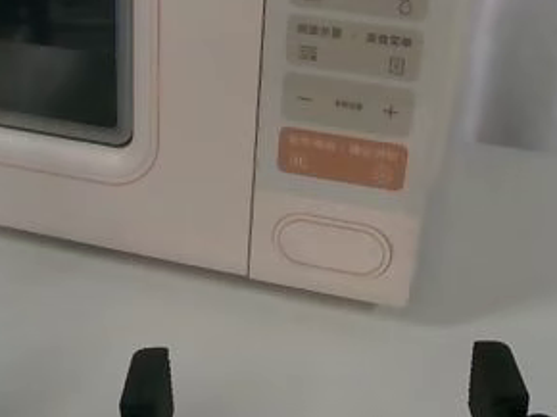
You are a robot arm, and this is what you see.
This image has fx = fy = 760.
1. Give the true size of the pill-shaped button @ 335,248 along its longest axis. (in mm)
55 millimetres or so.
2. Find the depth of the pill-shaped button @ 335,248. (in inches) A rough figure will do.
Close to 14 inches.
